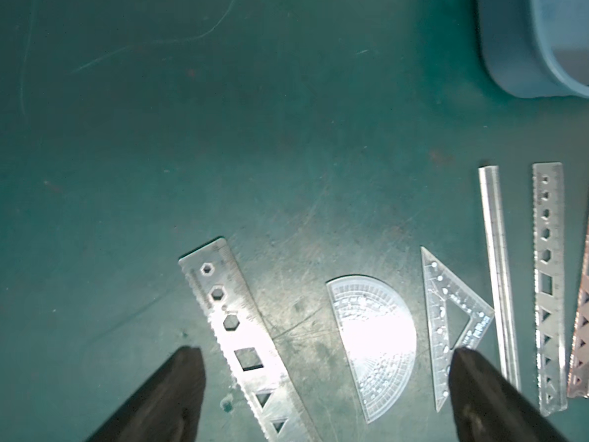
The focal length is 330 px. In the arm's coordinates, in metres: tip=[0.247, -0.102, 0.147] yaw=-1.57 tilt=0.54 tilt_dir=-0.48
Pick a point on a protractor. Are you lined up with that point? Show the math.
Protractor: pixel (374, 346)
Going straight down, the gripper lands at: (274, 261)
Error right in the picture ≈ 0.074 m
Error up in the picture ≈ -0.064 m
Picture right, in the arm's axes = (cos(yaw), sin(yaw)) = (cos(-1.57), sin(-1.57)) = (0.001, -1.000)
Picture up, in the arm's axes = (-sin(yaw), cos(yaw)) = (1.000, 0.001)
Move = error right × picture right + error up × picture up = 0.074 × (0.001, -1.000) + (-0.064) × (1.000, 0.001) = (-0.064, -0.074) m
Target = tip + move = (0.247, -0.102) + (-0.064, -0.074) = (0.183, -0.176) m
Distance to move = √((-0.064)² + (-0.074)²) = 0.098 m
Lined up (within 0.02 m)? 0.098 ≥ 0.02, so no
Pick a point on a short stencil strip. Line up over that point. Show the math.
Short stencil strip: pixel (251, 355)
Going straight down, the gripper lands at: (274, 261)
Error right in the picture ≈ -0.016 m
Error up in the picture ≈ -0.059 m
Picture right, in the arm's axes = (cos(yaw), sin(yaw)) = (cos(-1.57), sin(-1.57)) = (0.001, -1.000)
Picture up, in the arm's axes = (-sin(yaw), cos(yaw)) = (1.000, 0.001)
Move = error right × picture right + error up × picture up = -0.016 × (0.001, -1.000) + (-0.059) × (1.000, 0.001) = (-0.059, 0.016) m
Target = tip + move = (0.247, -0.102) + (-0.059, 0.016) = (0.188, -0.086) m
Distance to move = √((-0.059)² + 0.016²) = 0.061 m
Lined up to begin with (within 0.02 m)? 0.061 ≥ 0.02, so no
